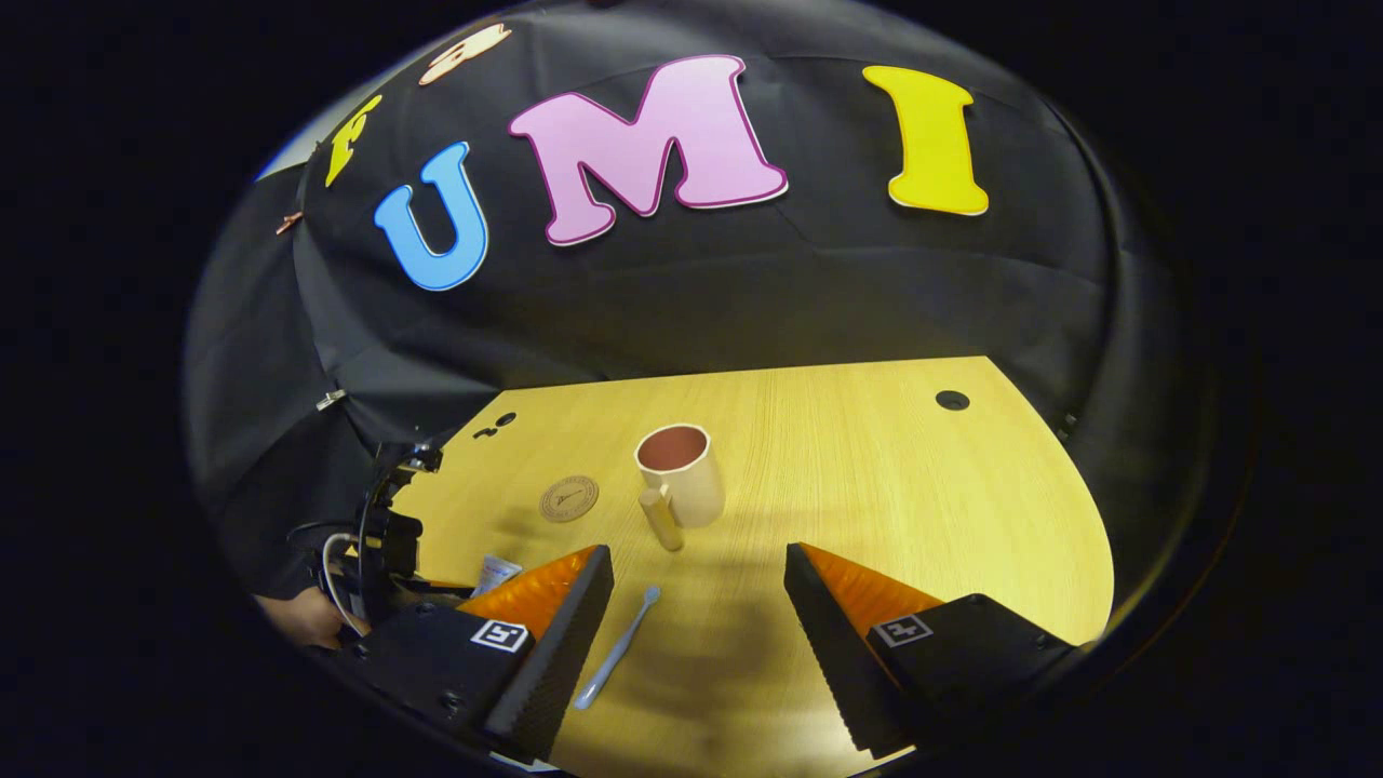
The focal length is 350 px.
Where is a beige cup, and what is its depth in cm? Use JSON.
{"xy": [674, 457], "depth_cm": 37.9}
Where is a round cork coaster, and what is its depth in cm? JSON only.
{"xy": [568, 498], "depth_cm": 43.9}
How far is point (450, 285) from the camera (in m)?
0.53
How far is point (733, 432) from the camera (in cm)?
48.7
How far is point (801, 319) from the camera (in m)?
0.52
